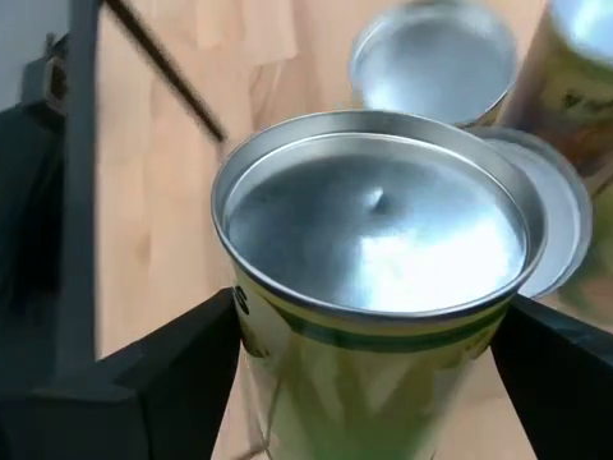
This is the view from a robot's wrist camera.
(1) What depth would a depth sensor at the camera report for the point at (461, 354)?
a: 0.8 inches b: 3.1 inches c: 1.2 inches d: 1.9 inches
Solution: b
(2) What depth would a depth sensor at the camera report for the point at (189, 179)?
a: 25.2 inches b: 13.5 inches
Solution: b
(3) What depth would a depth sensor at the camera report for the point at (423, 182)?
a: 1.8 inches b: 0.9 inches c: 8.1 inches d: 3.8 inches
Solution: d
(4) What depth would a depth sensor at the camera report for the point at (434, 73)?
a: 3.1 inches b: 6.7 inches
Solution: b
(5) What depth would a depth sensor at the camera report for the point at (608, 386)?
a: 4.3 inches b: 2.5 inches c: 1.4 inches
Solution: b
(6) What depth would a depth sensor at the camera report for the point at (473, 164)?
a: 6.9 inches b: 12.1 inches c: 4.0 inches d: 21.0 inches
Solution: c
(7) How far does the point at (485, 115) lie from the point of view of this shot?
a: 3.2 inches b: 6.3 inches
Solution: b
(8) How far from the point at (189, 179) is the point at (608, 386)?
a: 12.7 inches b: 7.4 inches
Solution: a
